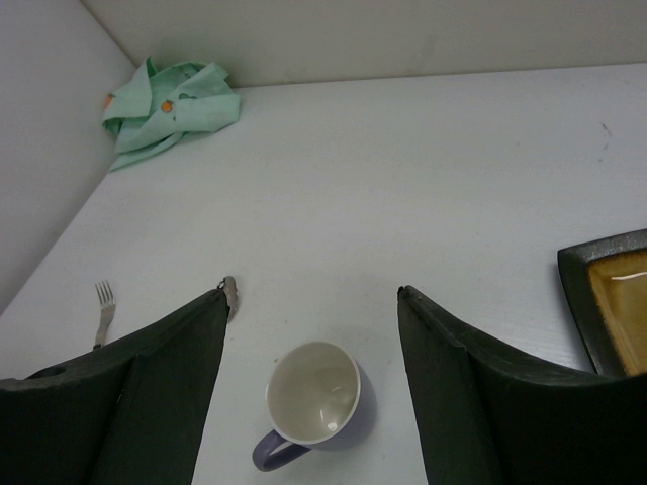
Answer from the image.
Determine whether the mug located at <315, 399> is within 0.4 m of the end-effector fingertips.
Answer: yes
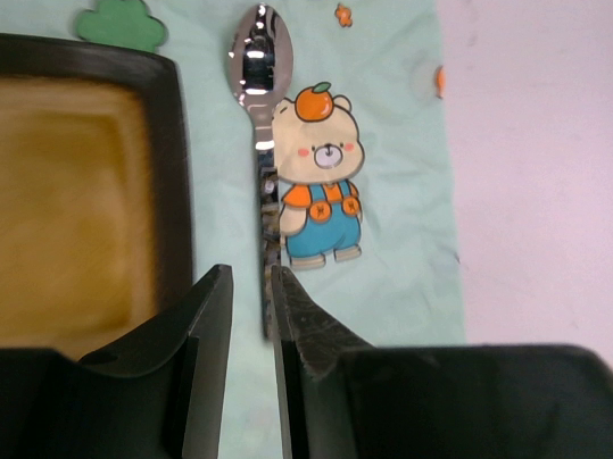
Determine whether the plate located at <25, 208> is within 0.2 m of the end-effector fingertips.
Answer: yes
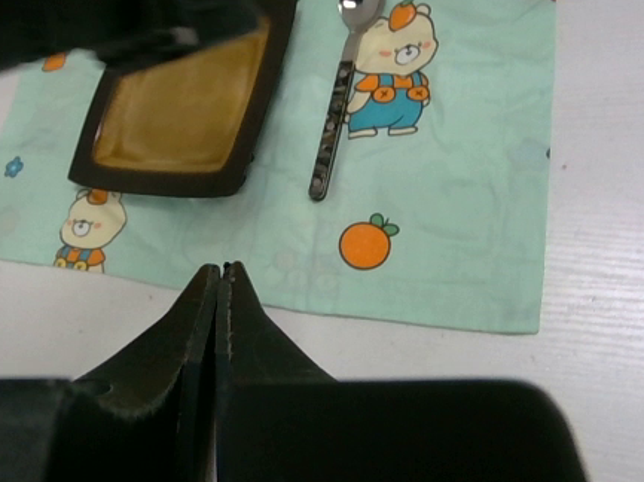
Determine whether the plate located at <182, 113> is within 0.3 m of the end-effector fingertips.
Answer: no
